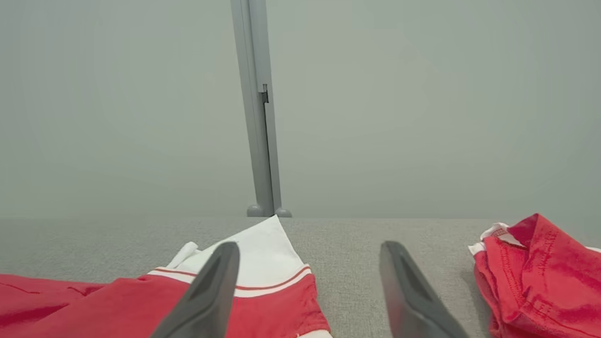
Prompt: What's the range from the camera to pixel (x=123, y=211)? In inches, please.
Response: approximately 33.8 in

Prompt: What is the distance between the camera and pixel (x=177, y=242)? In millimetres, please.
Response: approximately 410 mm

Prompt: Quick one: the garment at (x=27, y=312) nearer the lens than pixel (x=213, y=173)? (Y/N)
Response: Y

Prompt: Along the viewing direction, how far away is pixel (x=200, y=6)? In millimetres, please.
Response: approximately 688 mm

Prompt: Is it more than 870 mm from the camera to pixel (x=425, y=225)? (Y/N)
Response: N

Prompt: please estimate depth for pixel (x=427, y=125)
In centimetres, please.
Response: approximately 67.9 cm

